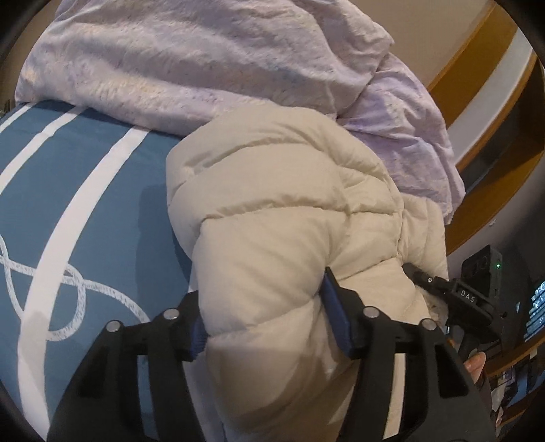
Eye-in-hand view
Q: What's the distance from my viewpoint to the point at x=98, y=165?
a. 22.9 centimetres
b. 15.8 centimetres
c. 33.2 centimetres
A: b
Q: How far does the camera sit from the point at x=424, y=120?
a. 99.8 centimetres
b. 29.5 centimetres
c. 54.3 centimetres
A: b
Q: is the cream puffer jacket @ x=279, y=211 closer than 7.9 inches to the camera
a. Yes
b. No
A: a
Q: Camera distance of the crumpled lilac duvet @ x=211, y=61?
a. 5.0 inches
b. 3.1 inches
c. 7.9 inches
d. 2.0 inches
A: c
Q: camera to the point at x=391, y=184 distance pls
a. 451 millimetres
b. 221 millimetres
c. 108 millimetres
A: b
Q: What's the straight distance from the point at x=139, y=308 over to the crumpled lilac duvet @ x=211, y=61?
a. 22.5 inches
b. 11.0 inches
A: b
